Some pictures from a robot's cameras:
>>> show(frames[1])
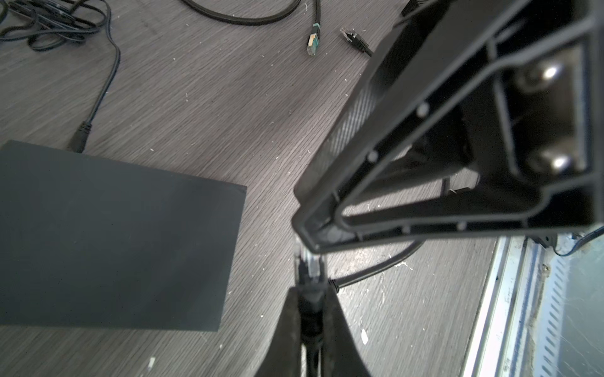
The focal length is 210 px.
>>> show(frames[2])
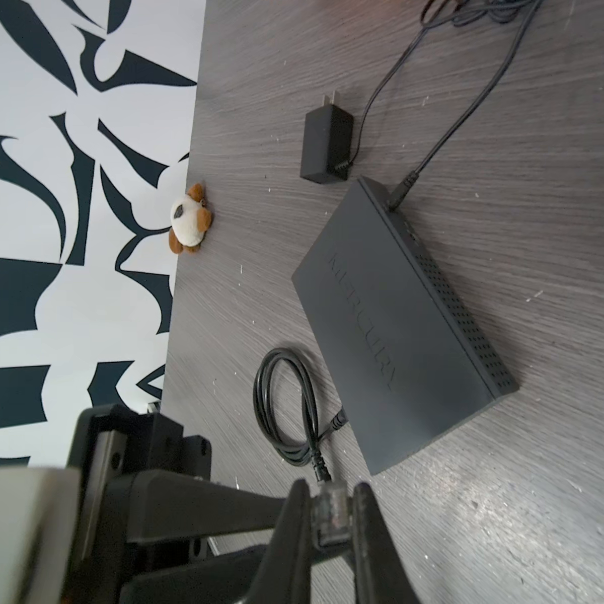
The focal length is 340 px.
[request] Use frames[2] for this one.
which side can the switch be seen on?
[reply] right
